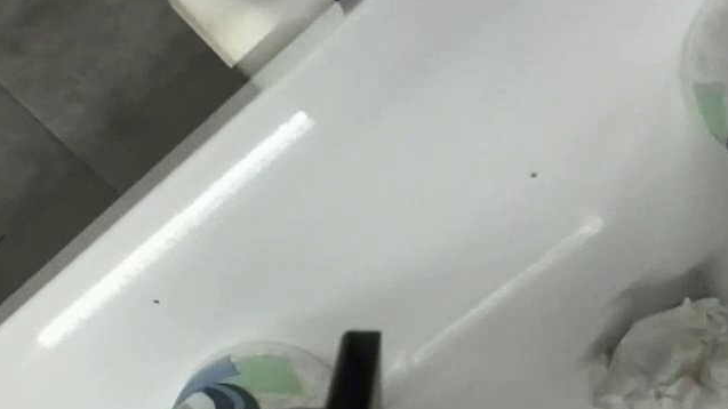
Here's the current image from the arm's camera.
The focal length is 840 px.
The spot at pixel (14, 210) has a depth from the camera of 48 in.
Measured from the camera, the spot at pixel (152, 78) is 46 in away.
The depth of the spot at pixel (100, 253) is 11 in.
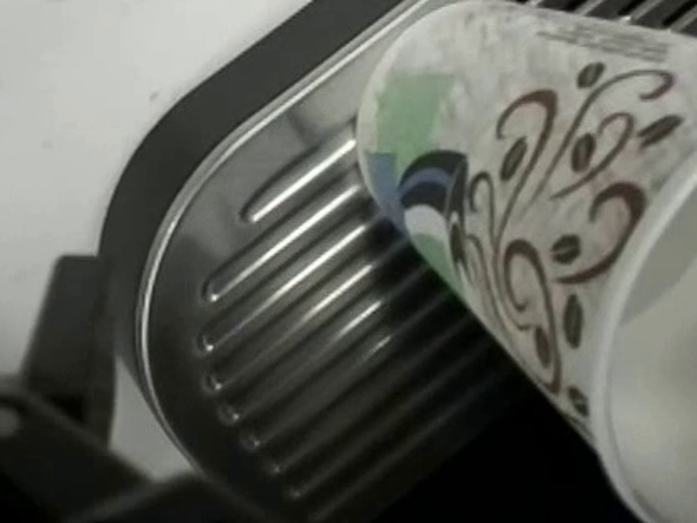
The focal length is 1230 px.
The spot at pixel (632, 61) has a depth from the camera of 9 in.
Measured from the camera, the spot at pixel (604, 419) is 8 in away.
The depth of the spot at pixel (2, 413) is 5 in.
